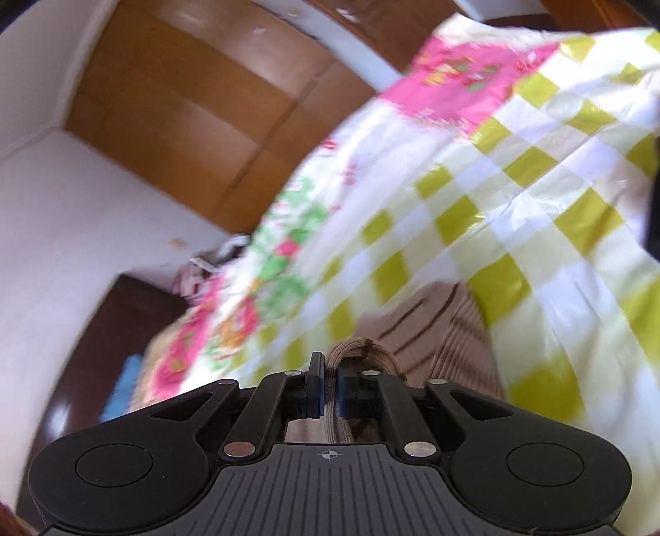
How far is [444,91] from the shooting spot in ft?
1.653

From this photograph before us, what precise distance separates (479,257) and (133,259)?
6.730 feet

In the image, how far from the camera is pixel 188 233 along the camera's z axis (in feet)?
7.256

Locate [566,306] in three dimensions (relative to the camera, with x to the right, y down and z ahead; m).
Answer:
(0.174, 0.016, 0.179)

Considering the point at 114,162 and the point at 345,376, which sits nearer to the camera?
the point at 345,376

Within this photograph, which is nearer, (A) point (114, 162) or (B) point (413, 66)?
(B) point (413, 66)

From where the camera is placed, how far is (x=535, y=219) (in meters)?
0.236

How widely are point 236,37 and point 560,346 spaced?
2.256 metres

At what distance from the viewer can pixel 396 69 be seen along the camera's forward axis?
2050 mm

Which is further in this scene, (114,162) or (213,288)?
(114,162)

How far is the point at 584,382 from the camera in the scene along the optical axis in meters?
0.143

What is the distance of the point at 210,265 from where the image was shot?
1730 millimetres

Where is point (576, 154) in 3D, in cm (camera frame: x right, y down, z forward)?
(24.9, -13.3, 21.6)

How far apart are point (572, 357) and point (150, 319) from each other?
5.656 ft

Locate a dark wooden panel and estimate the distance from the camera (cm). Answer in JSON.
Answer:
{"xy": [103, 330], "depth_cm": 124.4}

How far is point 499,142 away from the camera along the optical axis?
325 mm

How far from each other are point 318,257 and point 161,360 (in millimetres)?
992

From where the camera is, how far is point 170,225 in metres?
2.126
